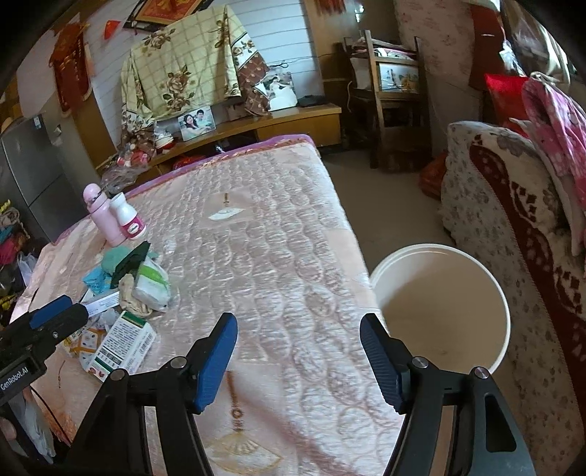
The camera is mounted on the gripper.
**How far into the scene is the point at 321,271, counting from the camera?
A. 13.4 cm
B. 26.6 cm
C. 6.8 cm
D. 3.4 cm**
B

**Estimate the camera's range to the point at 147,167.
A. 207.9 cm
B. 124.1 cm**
B

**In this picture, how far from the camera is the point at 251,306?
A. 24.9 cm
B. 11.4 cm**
A

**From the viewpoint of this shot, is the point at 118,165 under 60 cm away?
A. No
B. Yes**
A

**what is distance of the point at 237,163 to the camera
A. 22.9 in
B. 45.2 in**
A

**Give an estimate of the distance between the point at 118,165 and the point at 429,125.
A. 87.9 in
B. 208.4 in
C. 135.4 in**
A

